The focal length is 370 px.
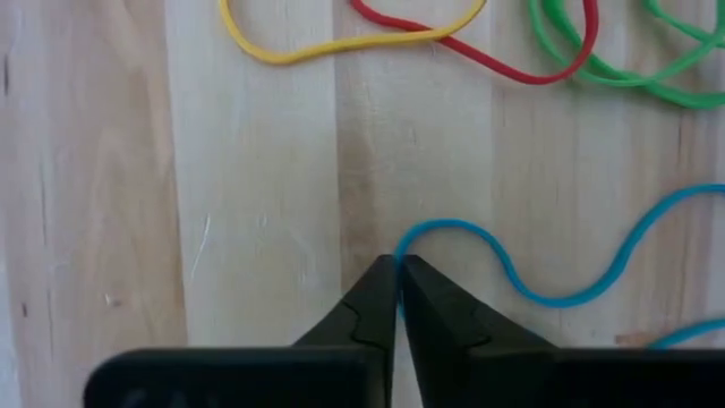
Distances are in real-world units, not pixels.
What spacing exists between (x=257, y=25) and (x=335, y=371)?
97mm

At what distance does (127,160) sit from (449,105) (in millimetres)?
93

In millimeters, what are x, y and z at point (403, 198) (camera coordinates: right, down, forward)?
(11, -3, 109)

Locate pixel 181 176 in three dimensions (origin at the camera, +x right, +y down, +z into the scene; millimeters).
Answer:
(-52, -9, 104)

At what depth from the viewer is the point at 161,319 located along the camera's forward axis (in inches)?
4.29

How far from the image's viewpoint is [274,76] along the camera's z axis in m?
0.102

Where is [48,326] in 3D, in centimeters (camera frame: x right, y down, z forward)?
(-9.4, 3.5, 10.7)

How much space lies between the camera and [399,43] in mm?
103

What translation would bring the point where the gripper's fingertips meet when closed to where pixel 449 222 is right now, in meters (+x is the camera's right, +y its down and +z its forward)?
(0.015, -0.015, 0.000)

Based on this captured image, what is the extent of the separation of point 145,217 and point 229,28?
0.058 meters

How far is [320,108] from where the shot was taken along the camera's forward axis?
0.104 meters

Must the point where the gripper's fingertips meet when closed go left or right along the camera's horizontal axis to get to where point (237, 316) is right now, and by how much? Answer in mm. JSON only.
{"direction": "left", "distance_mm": 49}

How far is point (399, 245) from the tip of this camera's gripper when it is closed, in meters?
0.008

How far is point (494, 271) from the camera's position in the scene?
11.3 centimetres

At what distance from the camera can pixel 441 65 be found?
0.344 feet

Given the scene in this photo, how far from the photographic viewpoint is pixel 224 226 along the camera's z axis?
10.6cm

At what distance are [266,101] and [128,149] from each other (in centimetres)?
4.1

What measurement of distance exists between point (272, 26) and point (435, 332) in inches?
3.50

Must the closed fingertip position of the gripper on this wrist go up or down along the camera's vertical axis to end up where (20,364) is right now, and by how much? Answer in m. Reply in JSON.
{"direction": "down", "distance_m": 0.028}

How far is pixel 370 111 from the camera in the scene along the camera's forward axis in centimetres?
10.5

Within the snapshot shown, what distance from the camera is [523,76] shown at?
10.6 centimetres
